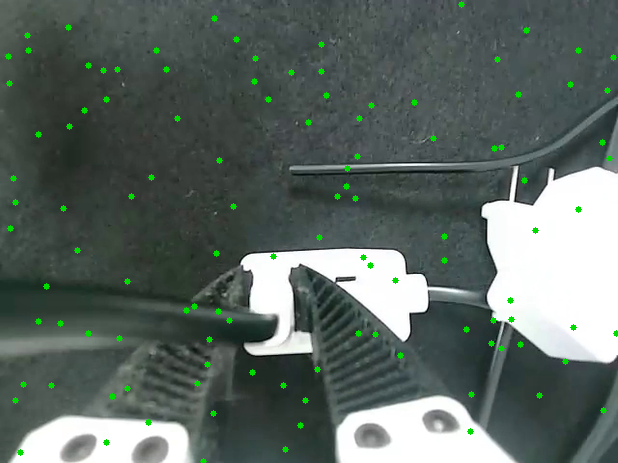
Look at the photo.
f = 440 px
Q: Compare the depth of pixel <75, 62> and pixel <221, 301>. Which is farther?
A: pixel <75, 62>
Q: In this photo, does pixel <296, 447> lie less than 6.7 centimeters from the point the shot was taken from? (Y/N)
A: N
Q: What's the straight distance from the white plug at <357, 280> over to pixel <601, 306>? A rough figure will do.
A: 6 centimeters
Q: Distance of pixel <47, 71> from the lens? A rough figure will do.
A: 15 centimeters
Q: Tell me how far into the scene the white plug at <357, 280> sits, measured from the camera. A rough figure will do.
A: 13 centimeters
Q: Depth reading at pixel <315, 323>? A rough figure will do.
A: 11 centimeters
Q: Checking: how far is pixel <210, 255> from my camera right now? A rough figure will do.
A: 14 centimeters
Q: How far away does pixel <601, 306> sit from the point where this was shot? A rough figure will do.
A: 11 centimeters
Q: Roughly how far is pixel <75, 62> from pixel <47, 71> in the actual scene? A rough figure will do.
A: 1 centimeter
